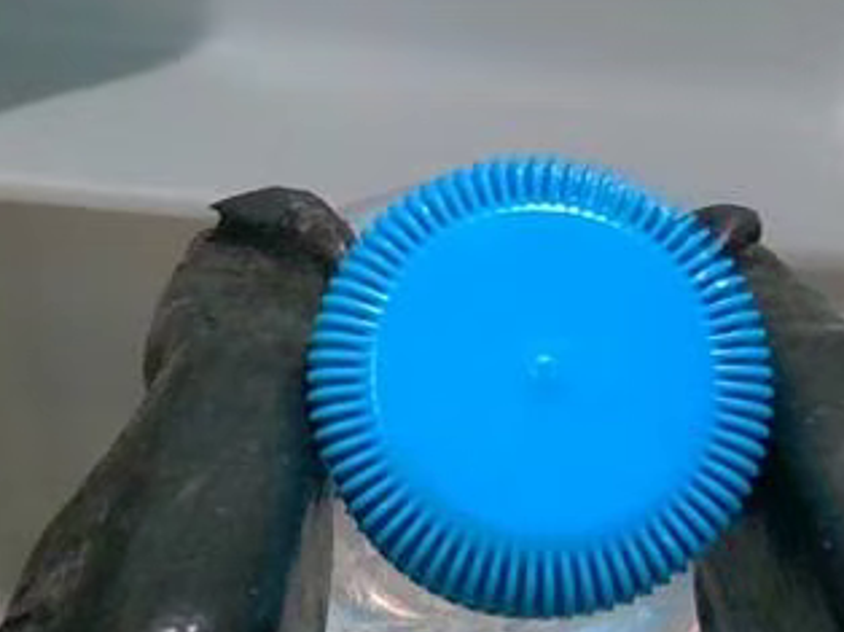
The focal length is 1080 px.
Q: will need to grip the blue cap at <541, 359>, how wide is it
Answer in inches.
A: roughly 1.2 in
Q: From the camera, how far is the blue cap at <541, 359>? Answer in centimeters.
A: Estimated at 7.2 cm.
